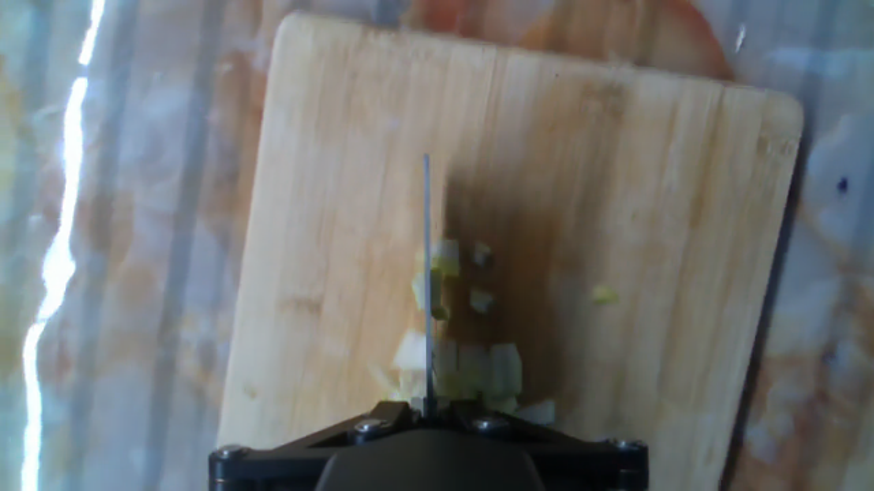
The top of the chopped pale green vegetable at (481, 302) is 1.8 cm above the table.
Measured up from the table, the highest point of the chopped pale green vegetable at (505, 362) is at 2.5 cm.
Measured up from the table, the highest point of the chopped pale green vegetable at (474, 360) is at 2.7 cm.
